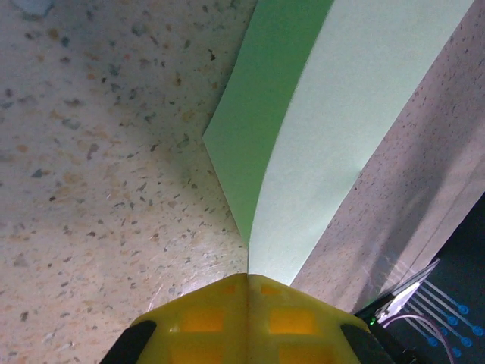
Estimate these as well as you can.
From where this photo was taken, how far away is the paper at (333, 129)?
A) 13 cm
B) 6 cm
A) 13 cm
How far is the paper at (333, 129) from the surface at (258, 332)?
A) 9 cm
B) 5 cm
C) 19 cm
A) 9 cm
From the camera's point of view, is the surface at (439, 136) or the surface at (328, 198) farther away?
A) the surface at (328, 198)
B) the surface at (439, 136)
B) the surface at (439, 136)
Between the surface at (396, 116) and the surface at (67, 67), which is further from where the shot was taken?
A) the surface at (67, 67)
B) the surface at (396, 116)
B) the surface at (396, 116)
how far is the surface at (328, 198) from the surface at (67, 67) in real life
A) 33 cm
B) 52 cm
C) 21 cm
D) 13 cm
D) 13 cm
